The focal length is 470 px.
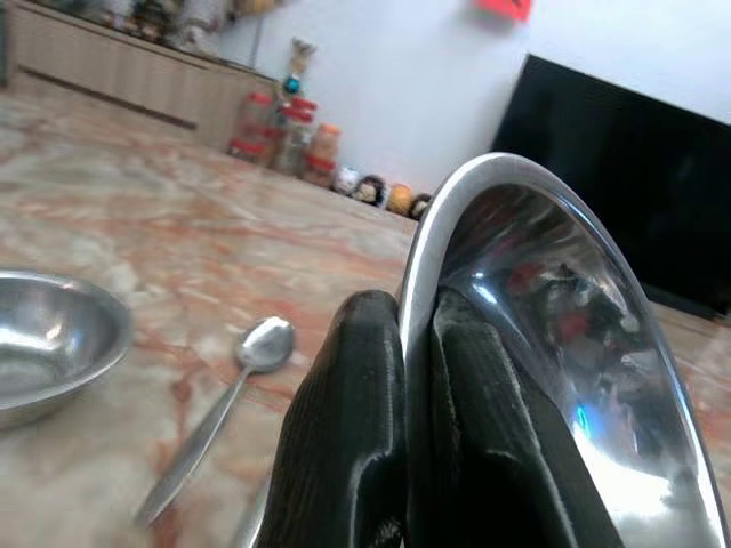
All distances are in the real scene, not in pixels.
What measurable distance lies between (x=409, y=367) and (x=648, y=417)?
0.552 ft

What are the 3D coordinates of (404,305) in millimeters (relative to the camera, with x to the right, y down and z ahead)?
(6, 6, 84)

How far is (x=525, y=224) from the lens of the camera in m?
0.161

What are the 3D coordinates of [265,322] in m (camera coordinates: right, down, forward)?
(-0.081, 0.037, 0.360)

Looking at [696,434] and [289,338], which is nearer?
[696,434]

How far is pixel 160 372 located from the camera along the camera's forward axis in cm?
30.5

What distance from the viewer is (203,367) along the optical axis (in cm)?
32.5

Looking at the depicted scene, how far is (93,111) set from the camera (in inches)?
38.40

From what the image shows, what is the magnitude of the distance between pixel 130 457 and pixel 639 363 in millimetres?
250

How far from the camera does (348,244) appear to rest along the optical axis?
67.4 cm

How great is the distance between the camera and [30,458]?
0.735 ft

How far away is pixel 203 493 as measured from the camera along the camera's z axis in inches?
9.24

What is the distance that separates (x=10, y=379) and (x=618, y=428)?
1.021 ft

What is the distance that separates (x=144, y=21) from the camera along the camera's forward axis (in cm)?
131.1

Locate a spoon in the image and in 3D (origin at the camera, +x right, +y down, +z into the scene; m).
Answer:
(224,410), at (-0.092, 0.085, 0.291)

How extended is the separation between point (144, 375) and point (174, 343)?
0.044 meters

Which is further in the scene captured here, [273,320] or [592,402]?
[273,320]

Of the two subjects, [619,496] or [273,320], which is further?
[273,320]
